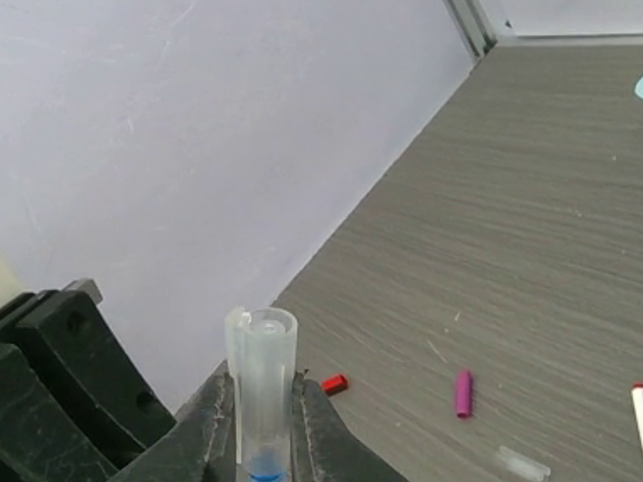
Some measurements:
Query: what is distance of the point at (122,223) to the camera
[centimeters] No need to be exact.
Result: The depth is 74 cm.
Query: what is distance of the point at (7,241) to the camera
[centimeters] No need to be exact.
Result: The depth is 68 cm.
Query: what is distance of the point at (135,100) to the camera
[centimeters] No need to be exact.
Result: The depth is 72 cm.
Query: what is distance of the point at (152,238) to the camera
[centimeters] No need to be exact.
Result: The depth is 77 cm.
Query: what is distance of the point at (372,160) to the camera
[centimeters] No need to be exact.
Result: The depth is 92 cm.
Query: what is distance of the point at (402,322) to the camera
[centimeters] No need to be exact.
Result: The depth is 67 cm.
